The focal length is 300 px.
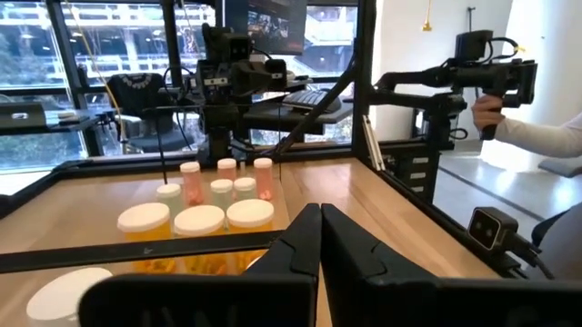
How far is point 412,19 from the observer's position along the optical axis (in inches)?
98.50

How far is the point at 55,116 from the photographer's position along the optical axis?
76.63 inches

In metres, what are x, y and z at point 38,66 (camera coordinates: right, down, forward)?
(-2.517, -0.981, 2.874)

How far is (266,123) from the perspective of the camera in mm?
1109

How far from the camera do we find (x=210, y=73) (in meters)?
0.549

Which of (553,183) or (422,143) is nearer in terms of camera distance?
(422,143)

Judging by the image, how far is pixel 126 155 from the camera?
80.6cm

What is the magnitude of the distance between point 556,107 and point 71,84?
4447 millimetres

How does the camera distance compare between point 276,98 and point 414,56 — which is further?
point 414,56

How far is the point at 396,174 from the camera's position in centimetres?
82.0

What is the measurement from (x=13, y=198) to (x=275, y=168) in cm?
50.4

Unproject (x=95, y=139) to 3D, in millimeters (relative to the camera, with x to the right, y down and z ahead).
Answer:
(-1628, -218, 2391)

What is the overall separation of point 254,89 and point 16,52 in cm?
351.7

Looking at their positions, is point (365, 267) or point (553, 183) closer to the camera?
point (365, 267)

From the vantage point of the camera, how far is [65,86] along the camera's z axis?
9.952ft

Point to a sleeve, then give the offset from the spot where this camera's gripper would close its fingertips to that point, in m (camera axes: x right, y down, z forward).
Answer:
(536, 136), offset (0.508, -0.082, 0.510)

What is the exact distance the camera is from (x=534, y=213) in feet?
6.944

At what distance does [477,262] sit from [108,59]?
3.458 m
